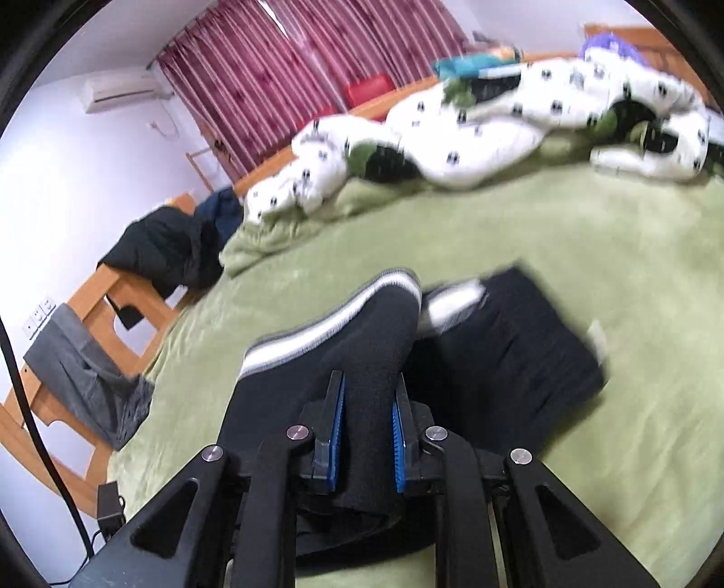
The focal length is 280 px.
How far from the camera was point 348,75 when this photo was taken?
159.5cm

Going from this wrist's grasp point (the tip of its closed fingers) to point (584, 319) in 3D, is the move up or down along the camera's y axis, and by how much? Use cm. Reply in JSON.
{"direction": "up", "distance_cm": 2.6}

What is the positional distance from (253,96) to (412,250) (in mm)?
2323

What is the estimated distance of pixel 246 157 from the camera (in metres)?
2.04

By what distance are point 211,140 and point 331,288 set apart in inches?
98.91

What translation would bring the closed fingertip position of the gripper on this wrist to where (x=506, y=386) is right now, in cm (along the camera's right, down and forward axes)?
(10.2, 2.2, 5.5)

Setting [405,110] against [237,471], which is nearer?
[237,471]

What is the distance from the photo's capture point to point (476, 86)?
443 mm

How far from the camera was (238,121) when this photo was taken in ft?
5.99

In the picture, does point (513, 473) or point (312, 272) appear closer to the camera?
point (513, 473)

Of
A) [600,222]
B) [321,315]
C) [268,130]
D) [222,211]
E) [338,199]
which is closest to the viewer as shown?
[600,222]

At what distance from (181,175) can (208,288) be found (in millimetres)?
1546

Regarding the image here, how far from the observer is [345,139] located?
60.3 cm

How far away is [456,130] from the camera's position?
487 millimetres

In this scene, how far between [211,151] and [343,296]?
2.57 meters

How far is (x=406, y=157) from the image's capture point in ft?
1.82

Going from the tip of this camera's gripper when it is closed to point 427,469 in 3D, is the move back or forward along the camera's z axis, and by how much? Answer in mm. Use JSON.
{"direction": "back", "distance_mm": 61}

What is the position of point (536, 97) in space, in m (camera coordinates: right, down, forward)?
(0.335, -0.417, 0.355)

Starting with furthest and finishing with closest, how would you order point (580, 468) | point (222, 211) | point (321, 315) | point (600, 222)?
1. point (222, 211)
2. point (321, 315)
3. point (600, 222)
4. point (580, 468)

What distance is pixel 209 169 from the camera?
202.2 cm

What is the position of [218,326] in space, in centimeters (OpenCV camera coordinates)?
(-38.2, 4.5, 64.4)

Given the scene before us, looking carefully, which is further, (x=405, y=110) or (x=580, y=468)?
(x=405, y=110)

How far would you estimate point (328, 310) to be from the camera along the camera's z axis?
0.43 m

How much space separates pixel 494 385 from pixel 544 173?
48.6 cm

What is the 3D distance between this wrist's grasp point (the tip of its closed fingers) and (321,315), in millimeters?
315

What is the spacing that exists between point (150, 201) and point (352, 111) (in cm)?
164.2

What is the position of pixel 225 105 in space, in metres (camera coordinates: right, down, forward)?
(-1.236, -1.767, 1.713)
